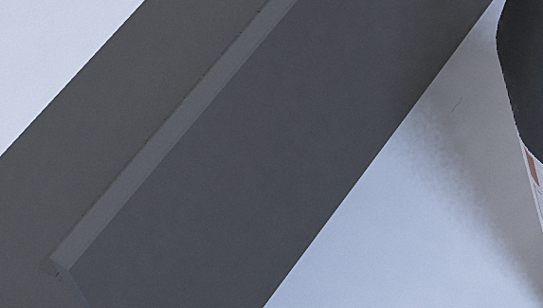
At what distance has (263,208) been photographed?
0.450 metres

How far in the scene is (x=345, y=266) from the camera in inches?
20.87

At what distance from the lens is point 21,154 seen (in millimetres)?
652

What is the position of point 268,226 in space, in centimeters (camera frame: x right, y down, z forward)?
(-0.1, 3.2, 46.9)

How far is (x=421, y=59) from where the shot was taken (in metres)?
0.545

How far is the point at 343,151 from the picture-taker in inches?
20.08

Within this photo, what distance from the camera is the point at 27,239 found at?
0.603 metres

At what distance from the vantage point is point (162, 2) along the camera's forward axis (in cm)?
70.0

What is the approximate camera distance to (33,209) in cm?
61.7

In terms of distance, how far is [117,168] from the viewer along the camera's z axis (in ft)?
2.018
